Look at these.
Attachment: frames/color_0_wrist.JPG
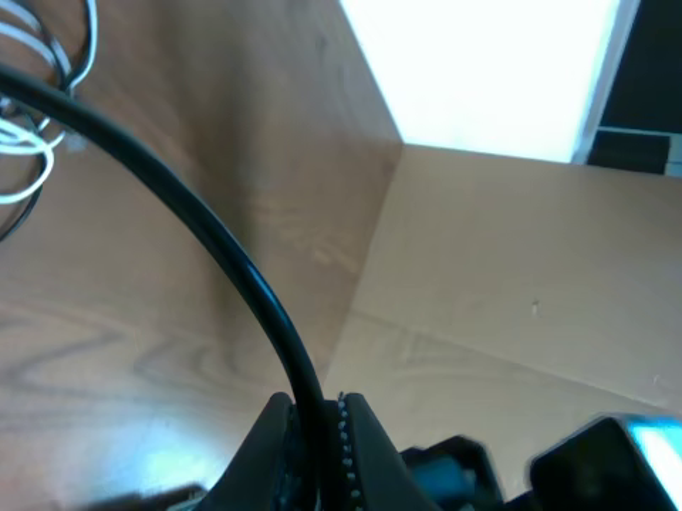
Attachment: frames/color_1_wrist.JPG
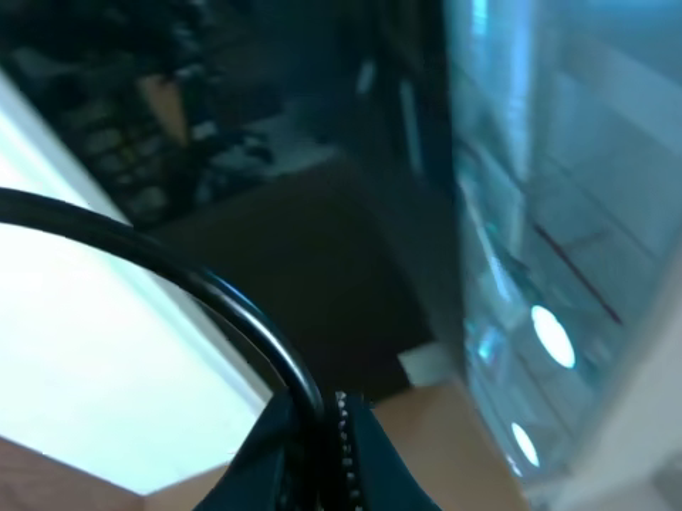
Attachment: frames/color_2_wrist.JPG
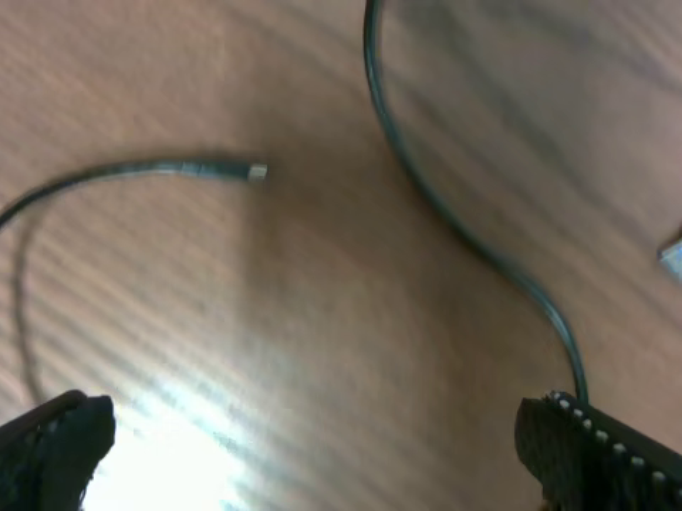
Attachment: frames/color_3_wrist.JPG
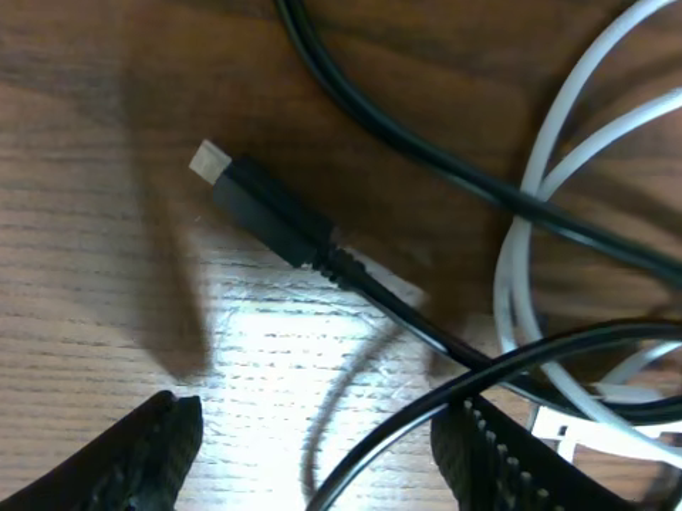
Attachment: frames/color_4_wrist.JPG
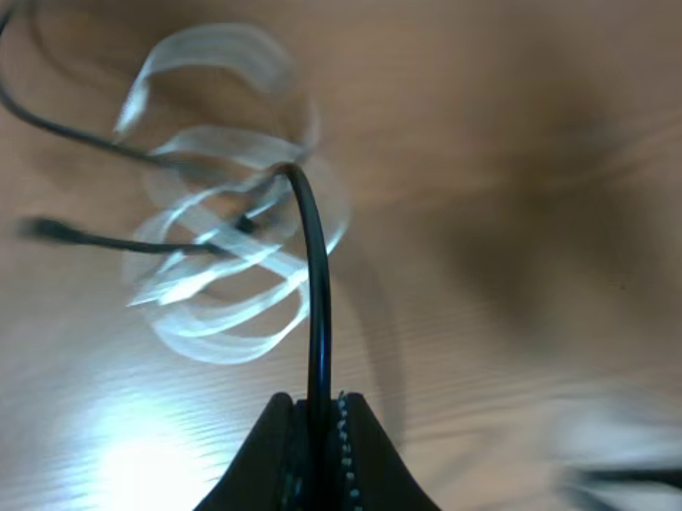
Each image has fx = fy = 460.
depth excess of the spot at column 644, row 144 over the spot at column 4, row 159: 17.8 centimetres.
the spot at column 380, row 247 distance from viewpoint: 30.2 centimetres.
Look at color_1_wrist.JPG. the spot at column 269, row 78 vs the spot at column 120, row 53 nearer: The spot at column 120, row 53.
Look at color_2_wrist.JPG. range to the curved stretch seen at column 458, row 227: 19.5 centimetres.
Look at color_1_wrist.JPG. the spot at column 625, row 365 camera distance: 142.3 centimetres.
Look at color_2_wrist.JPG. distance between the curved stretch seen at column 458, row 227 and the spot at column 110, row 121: 14.9 centimetres.
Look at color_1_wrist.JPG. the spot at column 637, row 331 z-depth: 130.9 centimetres.
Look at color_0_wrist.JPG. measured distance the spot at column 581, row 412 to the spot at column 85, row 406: 78.8 centimetres.
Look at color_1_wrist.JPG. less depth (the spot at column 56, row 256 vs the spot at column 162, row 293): The spot at column 56, row 256.
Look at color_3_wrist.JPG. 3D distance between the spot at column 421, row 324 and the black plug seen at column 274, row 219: 3.5 centimetres.
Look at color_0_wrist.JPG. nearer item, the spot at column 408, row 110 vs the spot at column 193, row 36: The spot at column 193, row 36.
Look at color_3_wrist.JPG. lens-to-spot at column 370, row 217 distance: 9.1 centimetres.
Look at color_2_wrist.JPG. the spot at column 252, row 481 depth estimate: 18.2 centimetres.
